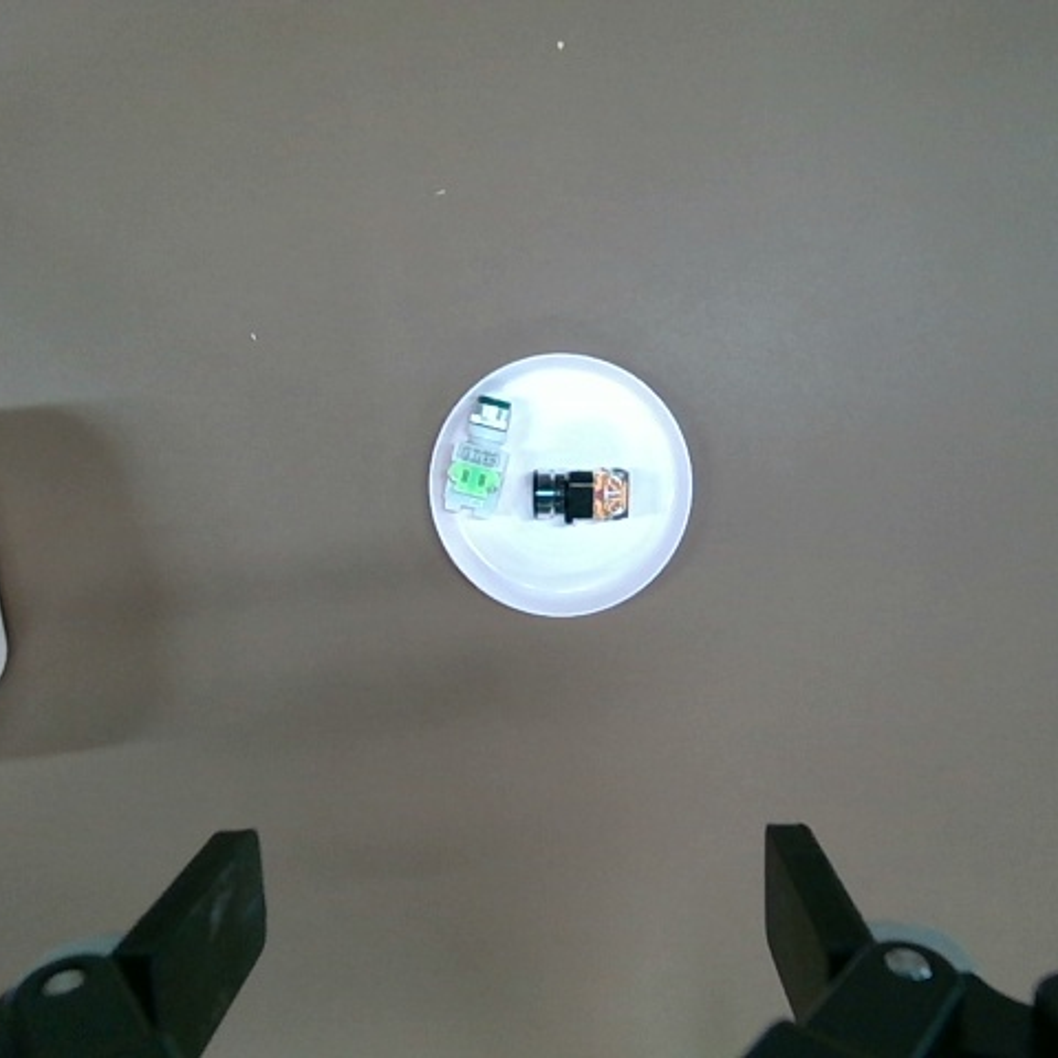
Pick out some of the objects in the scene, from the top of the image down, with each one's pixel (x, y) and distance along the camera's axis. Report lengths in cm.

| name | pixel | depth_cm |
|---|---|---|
| white round plate | [569, 408] | 60.8 |
| black and copper battery | [602, 492] | 59.1 |

